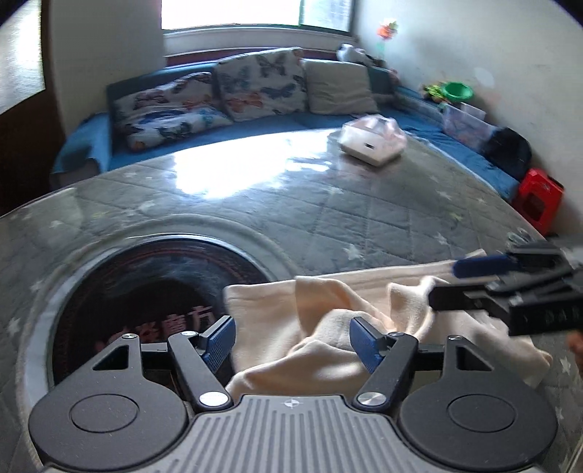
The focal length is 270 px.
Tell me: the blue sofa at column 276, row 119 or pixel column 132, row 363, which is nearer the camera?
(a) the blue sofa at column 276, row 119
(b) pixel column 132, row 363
b
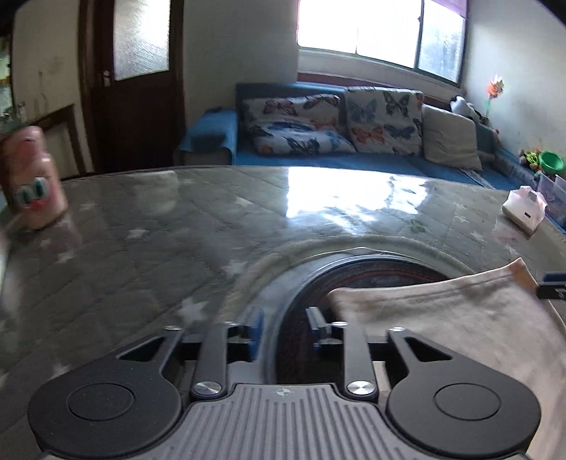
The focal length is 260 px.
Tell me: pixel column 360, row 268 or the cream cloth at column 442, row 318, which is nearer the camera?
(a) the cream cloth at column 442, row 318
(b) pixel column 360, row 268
a
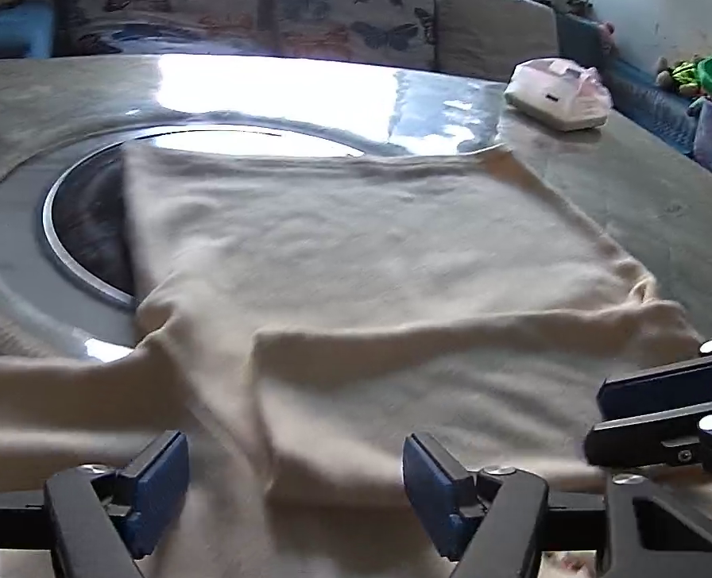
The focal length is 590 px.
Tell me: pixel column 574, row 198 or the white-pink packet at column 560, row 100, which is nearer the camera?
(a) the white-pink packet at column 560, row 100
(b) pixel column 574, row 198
b
